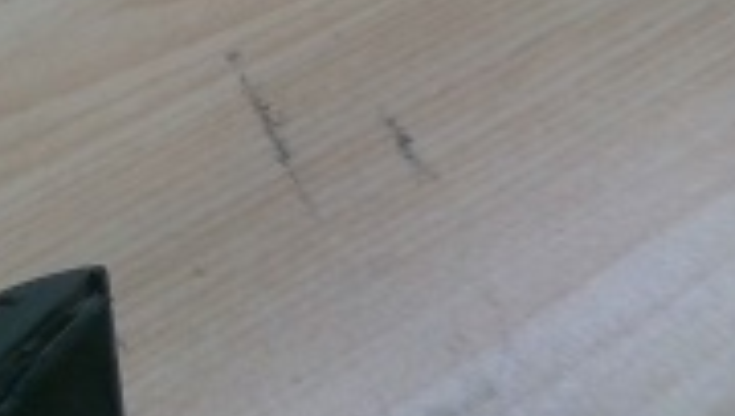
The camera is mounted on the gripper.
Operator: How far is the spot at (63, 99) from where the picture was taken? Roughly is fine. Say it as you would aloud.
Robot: Nineteen centimetres
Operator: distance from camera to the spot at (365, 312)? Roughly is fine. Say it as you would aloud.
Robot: Fifteen centimetres
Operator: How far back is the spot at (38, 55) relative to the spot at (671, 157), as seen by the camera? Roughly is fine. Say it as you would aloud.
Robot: Four centimetres
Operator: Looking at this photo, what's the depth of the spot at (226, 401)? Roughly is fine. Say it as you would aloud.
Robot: Fifteen centimetres
